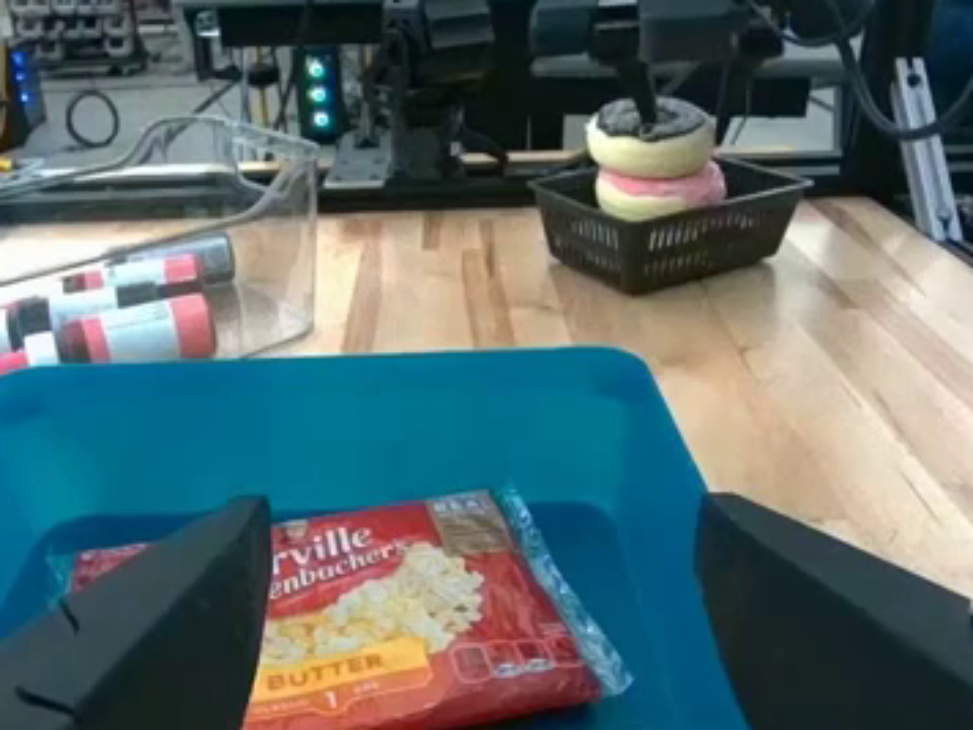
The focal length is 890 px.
What distance along the pointing axis separates the jaws from the popcorn packet? Report lengths in centimetres. Number only. Answer: 13.8
How much left-right adjustment before the fingers are lined up with the popcorn packet? Report lengths in centimetres. Answer: left 0.4
Say whether I should move up or down, in my camera's view, to point at the popcorn packet. Answer: down
